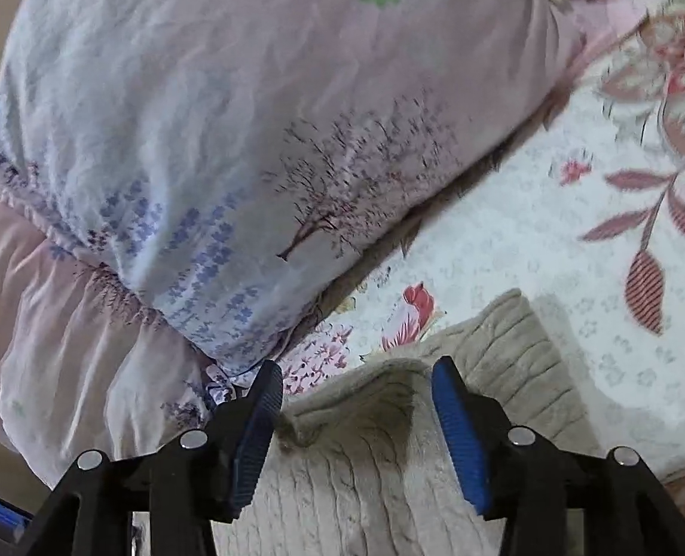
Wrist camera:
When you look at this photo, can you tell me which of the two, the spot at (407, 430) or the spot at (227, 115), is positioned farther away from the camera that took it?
The spot at (227, 115).
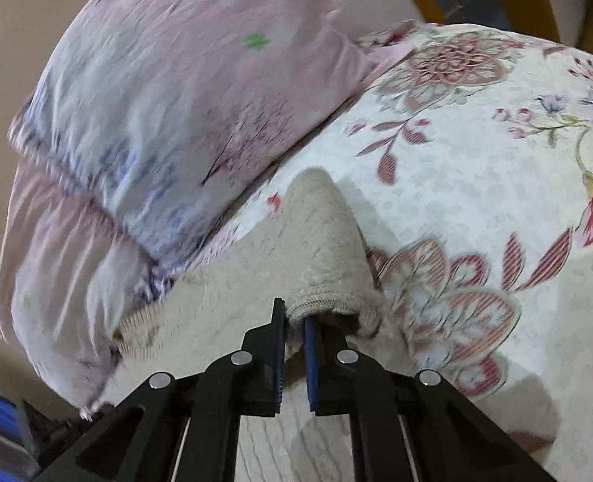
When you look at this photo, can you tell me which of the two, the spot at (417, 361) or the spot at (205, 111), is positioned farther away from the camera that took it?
The spot at (205, 111).
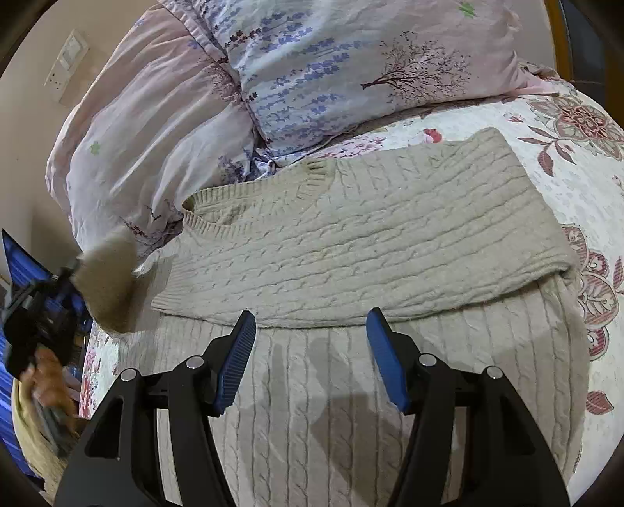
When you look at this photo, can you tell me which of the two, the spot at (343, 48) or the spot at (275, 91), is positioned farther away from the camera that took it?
The spot at (275, 91).
